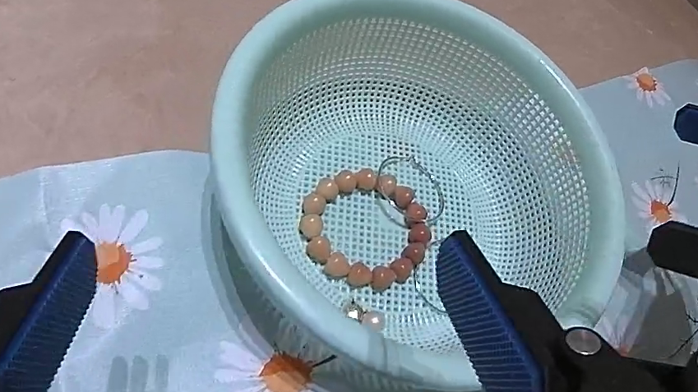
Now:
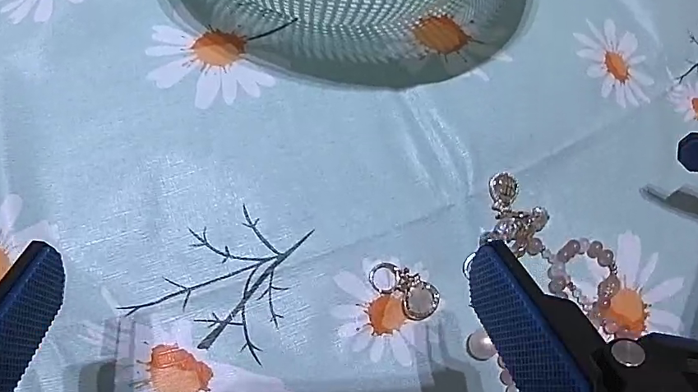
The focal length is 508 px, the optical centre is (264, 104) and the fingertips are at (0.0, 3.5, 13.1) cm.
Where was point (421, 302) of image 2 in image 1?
out of view
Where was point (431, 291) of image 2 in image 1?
out of view
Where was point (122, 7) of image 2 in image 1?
[188, 319]
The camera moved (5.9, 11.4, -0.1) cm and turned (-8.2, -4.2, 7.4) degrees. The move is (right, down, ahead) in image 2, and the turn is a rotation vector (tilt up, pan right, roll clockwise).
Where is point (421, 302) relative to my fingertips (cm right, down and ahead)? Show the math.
In image 1: out of view, so can't triangulate
Depth: about 16.5 cm
Right of the camera: about 5.6 cm
Down from the camera: about 7.0 cm
From the fingertips = (right, down, depth) - fingertips = (5.6, 7.0, 16.5) - (0.0, 3.5, 13.1) = (5.6, 3.5, 3.4) cm
If I closed now, would that point be between the fingertips? no
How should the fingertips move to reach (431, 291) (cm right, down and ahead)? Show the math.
In image 1: out of view, so can't triangulate
Depth: about 16.7 cm
Right of the camera: about 6.0 cm
Down from the camera: about 6.7 cm
From the fingertips = (right, down, depth) - fingertips = (6.0, 6.7, 16.7) - (0.0, 3.5, 13.1) = (6.0, 3.2, 3.6) cm
If I closed now, would that point be between the fingertips? no
